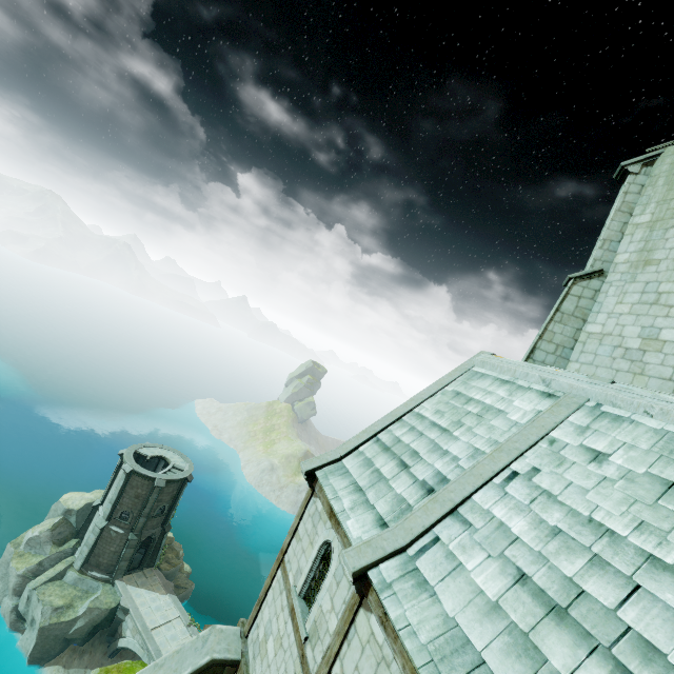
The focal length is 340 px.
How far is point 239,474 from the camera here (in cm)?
7231

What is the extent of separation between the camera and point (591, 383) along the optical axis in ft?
27.8

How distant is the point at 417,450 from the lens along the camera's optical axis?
9422 millimetres

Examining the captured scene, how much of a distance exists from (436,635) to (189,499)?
230 feet

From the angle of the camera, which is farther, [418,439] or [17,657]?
[17,657]

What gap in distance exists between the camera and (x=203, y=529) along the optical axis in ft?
195

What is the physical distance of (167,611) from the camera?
1203 inches

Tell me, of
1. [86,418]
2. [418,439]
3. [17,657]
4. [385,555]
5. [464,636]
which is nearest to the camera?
[464,636]

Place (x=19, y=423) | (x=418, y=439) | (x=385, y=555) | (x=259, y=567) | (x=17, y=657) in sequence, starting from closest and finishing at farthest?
(x=385, y=555) < (x=418, y=439) < (x=17, y=657) < (x=259, y=567) < (x=19, y=423)

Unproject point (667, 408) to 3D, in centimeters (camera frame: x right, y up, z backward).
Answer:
(677, -146, -691)

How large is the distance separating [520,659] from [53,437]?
87.4m

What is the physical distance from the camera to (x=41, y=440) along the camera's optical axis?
65812 millimetres

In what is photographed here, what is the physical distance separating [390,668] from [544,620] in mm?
2752

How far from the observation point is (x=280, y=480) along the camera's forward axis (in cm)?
7038

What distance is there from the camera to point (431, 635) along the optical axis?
5336 mm

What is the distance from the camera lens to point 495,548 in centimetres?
618

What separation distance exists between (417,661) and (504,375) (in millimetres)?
7801

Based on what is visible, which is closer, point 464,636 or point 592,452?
point 464,636

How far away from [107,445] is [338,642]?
82.1 metres

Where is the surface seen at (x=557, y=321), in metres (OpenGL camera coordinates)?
(7.50, 0.52, -11.46)

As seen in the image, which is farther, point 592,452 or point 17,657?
point 17,657

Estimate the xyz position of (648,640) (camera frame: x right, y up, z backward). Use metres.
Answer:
(3.98, -3.89, -4.31)

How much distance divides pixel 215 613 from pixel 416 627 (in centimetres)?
5414
